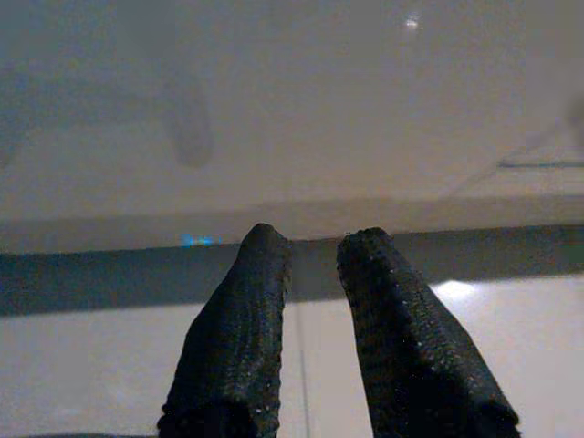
For this image, is the point at (x=263, y=390) less than 11 centimetres away from the camera? Answer yes or no. Answer: Yes.
Please tell me the depth of the point at (x=353, y=240) as seen from the camera. A rough figure will do. Say it as you would aloud. Answer: Nine centimetres.
Which is closest to the camera between the point at (x=209, y=117) and the point at (x=563, y=121)? Answer: The point at (x=209, y=117).
